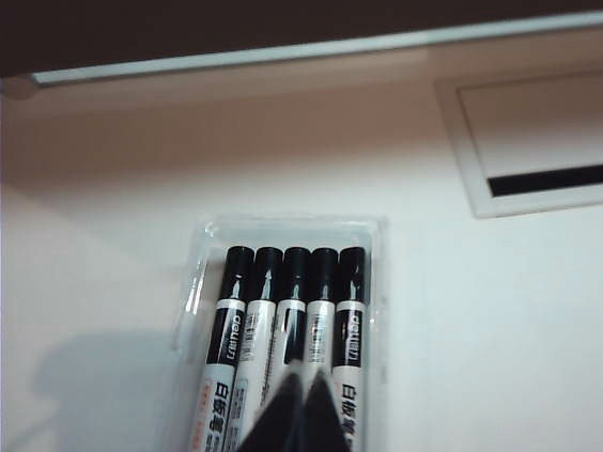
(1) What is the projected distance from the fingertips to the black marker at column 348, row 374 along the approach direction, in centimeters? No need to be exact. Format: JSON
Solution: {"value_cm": 9}
